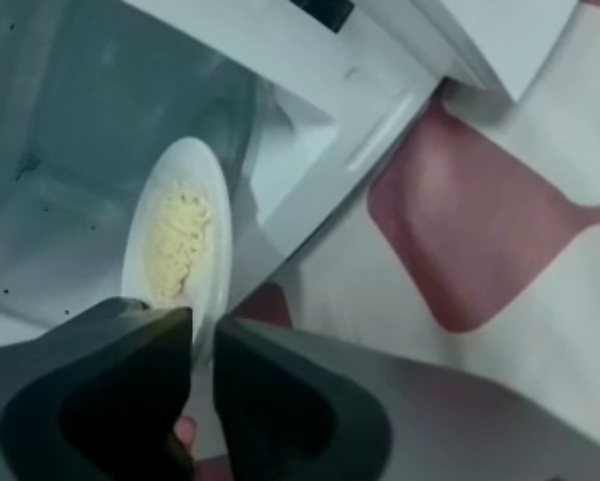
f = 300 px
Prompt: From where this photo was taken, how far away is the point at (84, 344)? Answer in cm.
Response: The estimated depth of the point at (84, 344) from the camera is 6.8 cm.

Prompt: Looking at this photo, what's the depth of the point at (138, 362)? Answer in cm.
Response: The point at (138, 362) has a depth from the camera of 7.7 cm.

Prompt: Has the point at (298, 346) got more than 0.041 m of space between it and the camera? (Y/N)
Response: Y

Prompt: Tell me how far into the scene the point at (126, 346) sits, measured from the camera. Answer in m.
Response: The z-distance from the camera to the point at (126, 346) is 0.075 m.

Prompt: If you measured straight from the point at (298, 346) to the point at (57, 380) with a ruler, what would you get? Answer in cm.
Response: The point at (298, 346) and the point at (57, 380) sit about 6.3 cm from each other.

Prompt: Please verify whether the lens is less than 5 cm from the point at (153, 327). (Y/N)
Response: N

